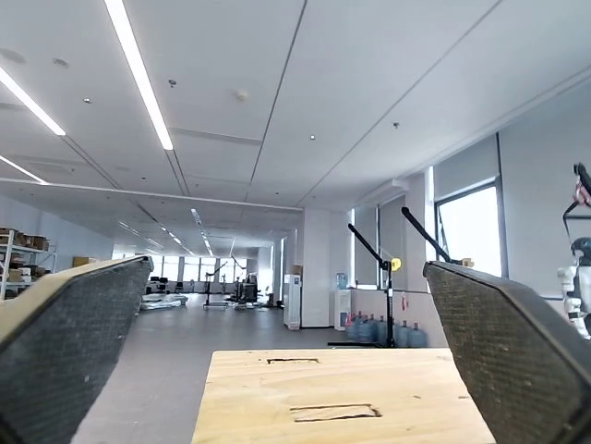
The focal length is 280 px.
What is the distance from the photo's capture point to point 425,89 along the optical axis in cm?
220.3

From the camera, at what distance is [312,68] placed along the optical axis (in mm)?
2038

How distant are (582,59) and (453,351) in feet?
9.462

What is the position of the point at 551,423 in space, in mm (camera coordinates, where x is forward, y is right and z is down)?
(46, 43, 30)

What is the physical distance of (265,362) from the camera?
1.657ft

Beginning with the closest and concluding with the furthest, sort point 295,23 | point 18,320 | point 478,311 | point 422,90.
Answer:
point 18,320
point 478,311
point 295,23
point 422,90

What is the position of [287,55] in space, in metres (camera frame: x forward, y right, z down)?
(1.931, -0.052, -1.277)

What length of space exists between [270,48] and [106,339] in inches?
88.56

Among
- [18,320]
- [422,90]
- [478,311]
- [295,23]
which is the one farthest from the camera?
[422,90]

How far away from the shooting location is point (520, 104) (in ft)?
7.628

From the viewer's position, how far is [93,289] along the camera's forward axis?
63 millimetres

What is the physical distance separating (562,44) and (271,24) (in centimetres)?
185.6

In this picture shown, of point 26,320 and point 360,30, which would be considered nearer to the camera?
point 26,320

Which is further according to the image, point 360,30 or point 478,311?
point 360,30

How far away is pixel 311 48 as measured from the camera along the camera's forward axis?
1870mm

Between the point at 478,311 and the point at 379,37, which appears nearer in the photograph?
the point at 478,311

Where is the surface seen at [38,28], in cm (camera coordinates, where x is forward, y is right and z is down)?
(173.7, -164.1, -136.8)

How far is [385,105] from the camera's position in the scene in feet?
7.884

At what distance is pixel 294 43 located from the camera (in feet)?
6.014

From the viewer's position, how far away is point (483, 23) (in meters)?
1.661

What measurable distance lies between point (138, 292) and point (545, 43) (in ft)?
8.729

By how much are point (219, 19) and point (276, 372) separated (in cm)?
203.6

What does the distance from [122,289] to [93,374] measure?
21 millimetres
